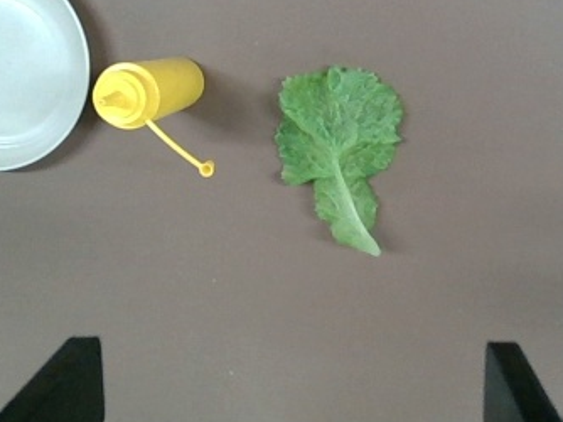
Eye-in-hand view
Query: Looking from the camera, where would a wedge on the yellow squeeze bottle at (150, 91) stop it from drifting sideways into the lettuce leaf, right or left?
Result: Right
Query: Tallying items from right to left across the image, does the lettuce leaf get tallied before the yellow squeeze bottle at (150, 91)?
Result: Yes
